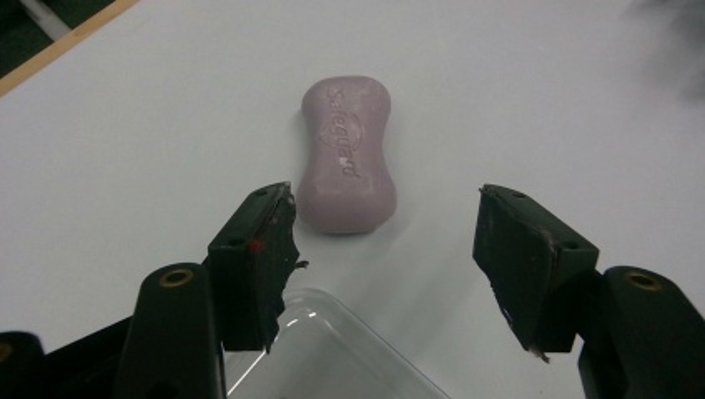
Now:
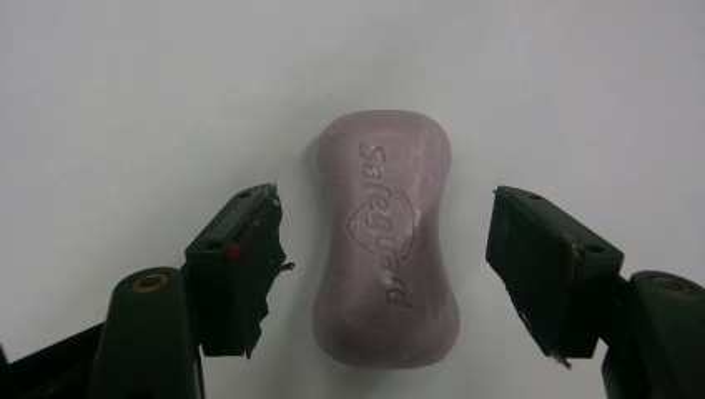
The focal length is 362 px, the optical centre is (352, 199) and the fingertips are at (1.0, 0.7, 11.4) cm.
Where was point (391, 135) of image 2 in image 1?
[347, 84]
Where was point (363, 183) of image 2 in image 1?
[328, 111]
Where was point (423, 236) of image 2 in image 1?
[368, 139]
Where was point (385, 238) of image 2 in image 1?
[342, 139]
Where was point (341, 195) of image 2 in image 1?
[315, 121]
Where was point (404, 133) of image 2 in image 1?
[356, 82]
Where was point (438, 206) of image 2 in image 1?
[383, 129]
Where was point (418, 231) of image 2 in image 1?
[364, 135]
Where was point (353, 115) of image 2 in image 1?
[323, 79]
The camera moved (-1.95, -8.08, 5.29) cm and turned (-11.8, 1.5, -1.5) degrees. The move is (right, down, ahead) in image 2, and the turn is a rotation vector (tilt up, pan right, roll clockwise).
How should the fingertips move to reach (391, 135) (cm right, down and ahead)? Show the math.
In image 1: (347, 84)
Lens distortion: small
Corrected for the turn = (347, 84) rotated by (11.8, -1.5, 1.5) degrees = (341, -6)
Shift in y = -6 - 135 = -141 px
Pixels from centre = -6 - 199 = -205 px
Depth = (focal length * move down - pixels from centre * move ahead) / shift = (362 * (-8.08) - (-205) * 5.29) / (-141) = (-2924.96 - (-1084.45)) / (-141) = -1840.51 / (-141) = 13.1 cm
Right of the camera = (x - centre x) * depth / focal length = (391 - 352) * 13.1 / 362 = 1.4 cm
Down from the camera = (y - centre y) * depth / focal length = (135 - 199) * 13.1 / 362 = -2.3 cm
From the fingertips = (right, down, depth) - fingertips = (1.4, -2.3, 13.1) - (1.0, 0.7, 11.4) = (0.4, -3.0, 1.7) cm
Between the fingers? no
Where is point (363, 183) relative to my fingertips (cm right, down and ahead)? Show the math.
In image 1: (328, 111)
Lens distortion: small
Corrected for the turn = (328, 111) rotated by (11.8, -1.5, 1.5) degrees = (320, 26)
Shift in y = 26 - 183 = -157 px
Pixels from centre = 26 - 199 = -173 px
Depth = (focal length * move down - pixels from centre * move ahead) / shift = (362 * (-8.08) - (-173) * 5.29) / (-157) = (-2924.96 - (-915.17)) / (-157) = -2009.79 / (-157) = 12.8 cm
Right of the camera = (x - centre x) * depth / focal length = (363 - 352) * 12.8 / 362 = 0.4 cm
Down from the camera = (y - centre y) * depth / focal length = (183 - 199) * 12.8 / 362 = -0.6 cm
From the fingertips = (right, down, depth) - fingertips = (0.4, -0.6, 12.8) - (1.0, 0.7, 11.4) = (-0.6, -1.3, 1.4) cm
Between the fingers? no
